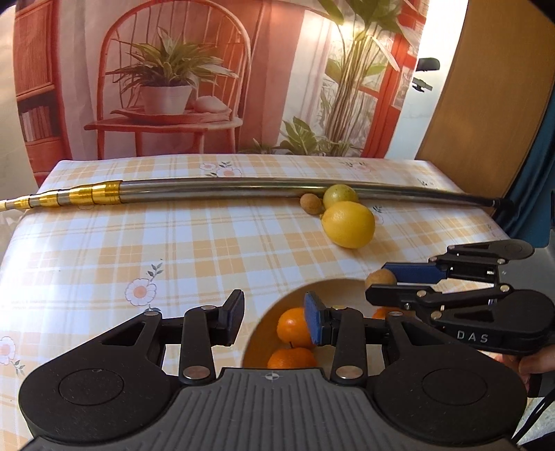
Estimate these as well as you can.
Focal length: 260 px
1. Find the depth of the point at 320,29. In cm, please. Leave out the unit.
51.2
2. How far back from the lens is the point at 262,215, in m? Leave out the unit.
0.325
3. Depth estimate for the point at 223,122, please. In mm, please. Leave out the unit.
671
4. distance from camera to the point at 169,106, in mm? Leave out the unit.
596
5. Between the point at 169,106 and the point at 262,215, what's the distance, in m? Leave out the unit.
0.493
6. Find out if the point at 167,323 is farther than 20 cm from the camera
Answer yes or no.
no
